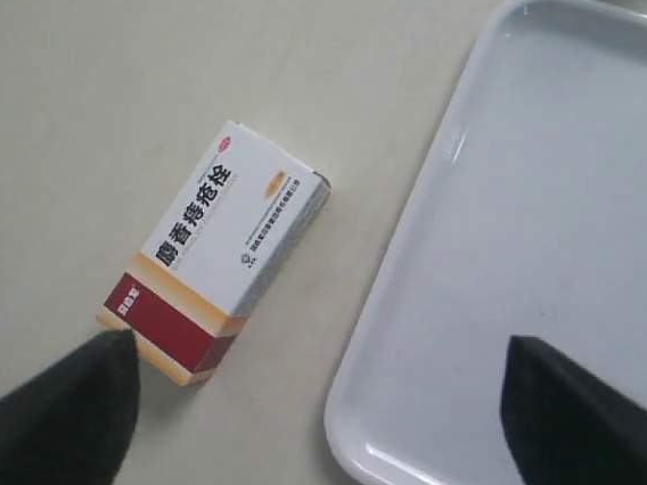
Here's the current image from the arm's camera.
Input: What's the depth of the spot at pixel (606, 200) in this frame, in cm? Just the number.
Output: 27.5
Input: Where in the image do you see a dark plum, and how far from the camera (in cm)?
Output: dark plum not found
